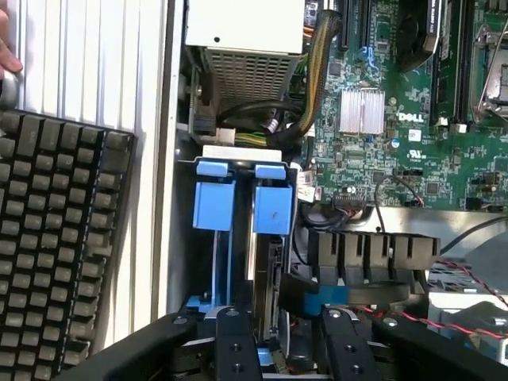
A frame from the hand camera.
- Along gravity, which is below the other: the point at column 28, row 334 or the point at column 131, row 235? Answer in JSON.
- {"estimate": "point at column 131, row 235"}
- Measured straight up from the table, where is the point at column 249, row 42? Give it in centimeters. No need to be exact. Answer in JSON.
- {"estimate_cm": 17}
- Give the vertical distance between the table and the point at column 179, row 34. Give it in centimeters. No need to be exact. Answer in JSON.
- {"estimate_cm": 17}
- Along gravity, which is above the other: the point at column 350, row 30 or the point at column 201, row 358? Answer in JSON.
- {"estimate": "point at column 201, row 358"}
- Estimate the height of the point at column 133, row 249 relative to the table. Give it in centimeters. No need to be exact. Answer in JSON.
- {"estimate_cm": 0}
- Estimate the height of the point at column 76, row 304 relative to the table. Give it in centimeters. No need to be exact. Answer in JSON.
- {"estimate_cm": 4}
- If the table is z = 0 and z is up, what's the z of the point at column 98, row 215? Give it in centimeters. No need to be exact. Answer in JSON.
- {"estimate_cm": 4}
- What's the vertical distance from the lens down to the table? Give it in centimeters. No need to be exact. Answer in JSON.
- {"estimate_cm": 33}
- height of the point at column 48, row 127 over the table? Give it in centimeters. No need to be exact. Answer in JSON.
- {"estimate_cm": 4}
